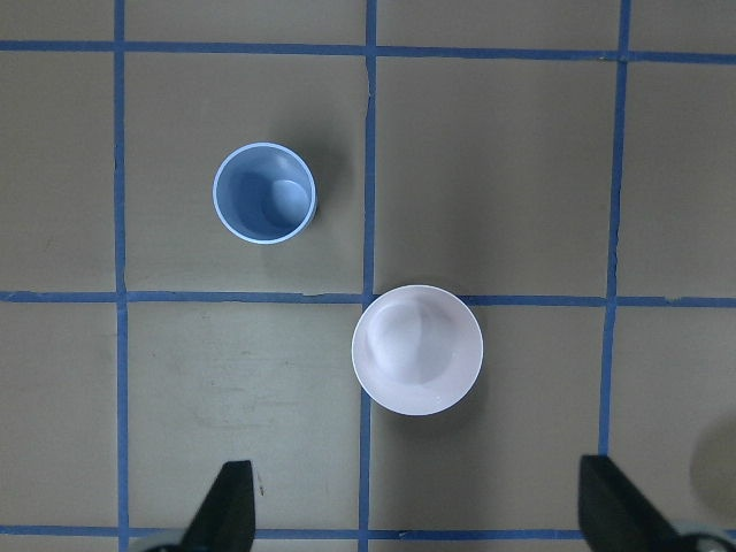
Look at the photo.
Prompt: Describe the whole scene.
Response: A blue cup and a shallow pale pink or whitish dish sit on a brownish-grey surface marked with a grid of blue lines. The dark tips of a gripper reach in from the bottom edge. Soft shadows fall across the surface.

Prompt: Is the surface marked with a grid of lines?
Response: Yes, lines cross the surface to form a grid.

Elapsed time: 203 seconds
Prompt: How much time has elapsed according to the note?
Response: 203 seconds

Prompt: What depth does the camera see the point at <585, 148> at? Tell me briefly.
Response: 52.0 cm, roughly.

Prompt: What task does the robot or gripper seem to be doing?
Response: It seems to be getting ready to pick up or move the cup or the dish, though neither is being held yet.

